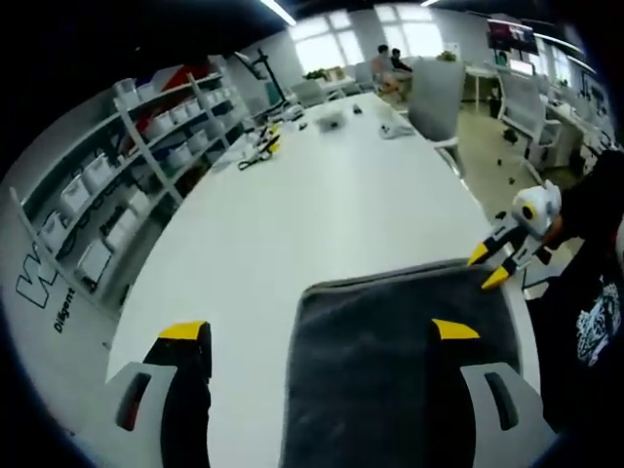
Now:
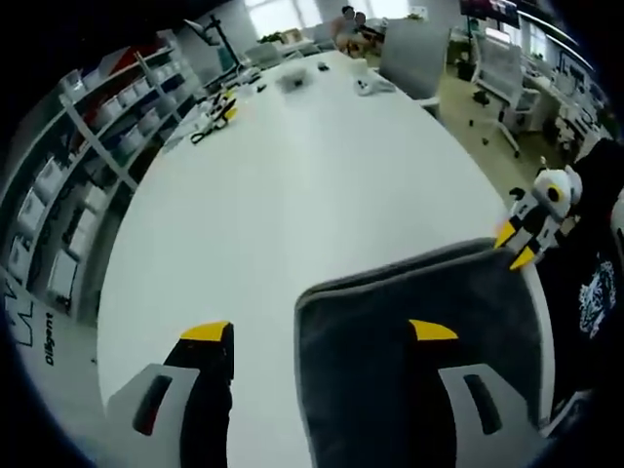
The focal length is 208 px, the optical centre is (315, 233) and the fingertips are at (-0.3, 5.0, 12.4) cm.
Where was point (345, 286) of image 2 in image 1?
[338, 286]
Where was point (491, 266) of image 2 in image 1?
[465, 281]
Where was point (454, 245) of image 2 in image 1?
[435, 262]
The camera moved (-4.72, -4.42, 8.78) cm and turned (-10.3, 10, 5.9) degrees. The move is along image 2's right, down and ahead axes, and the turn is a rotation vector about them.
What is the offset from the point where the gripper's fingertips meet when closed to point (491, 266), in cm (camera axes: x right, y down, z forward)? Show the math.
Same point in image 1: (465, 281)
Lens distortion: too large to triangulate
Depth ≈ 19.9 cm
Right of the camera ≈ 23.6 cm
Down from the camera ≈ 4.4 cm
Offset = (right, down, depth) - fingertips = (23.6, 4.4, 19.9) - (-0.3, 5.0, 12.4) = (23.9, -0.6, 7.5) cm
Between the fingers? no
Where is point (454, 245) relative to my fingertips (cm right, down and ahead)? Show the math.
Same point in image 1: (435, 262)
Lens distortion: too large to triangulate
Depth ≈ 24.0 cm
Right of the camera ≈ 19.3 cm
Down from the camera ≈ 1.6 cm
Offset = (right, down, depth) - fingertips = (19.3, 1.6, 24.0) - (-0.3, 5.0, 12.4) = (19.6, -3.4, 11.6) cm
Between the fingers? no
